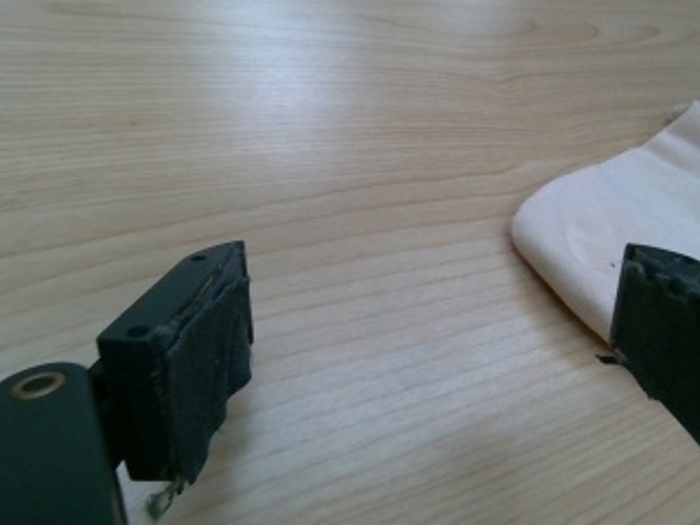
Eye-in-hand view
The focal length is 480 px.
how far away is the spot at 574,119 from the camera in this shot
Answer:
Close to 7.7in.
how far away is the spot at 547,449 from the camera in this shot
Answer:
Close to 4.5in.
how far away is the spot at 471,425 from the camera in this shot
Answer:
Close to 4.5in.
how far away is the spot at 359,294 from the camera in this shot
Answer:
Close to 5.1in.
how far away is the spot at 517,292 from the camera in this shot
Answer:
Close to 5.5in.
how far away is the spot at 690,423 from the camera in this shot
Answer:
Close to 2.8in.
